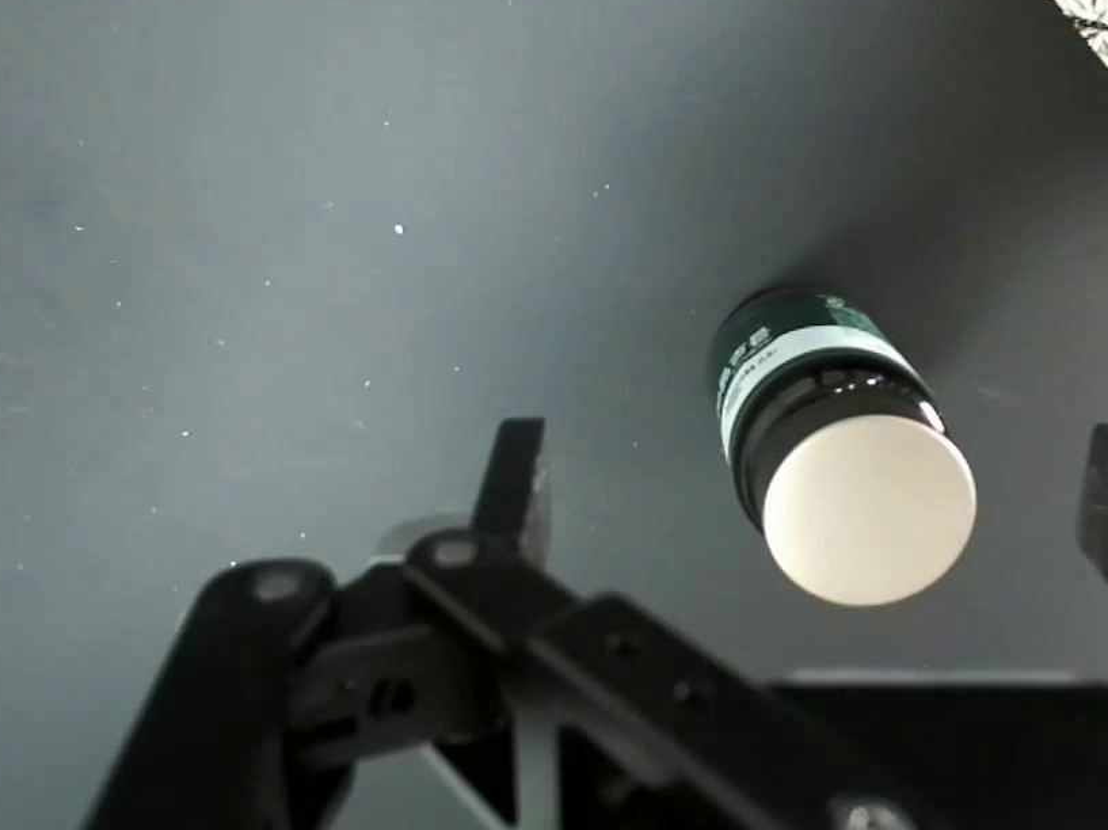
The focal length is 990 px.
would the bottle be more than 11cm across no
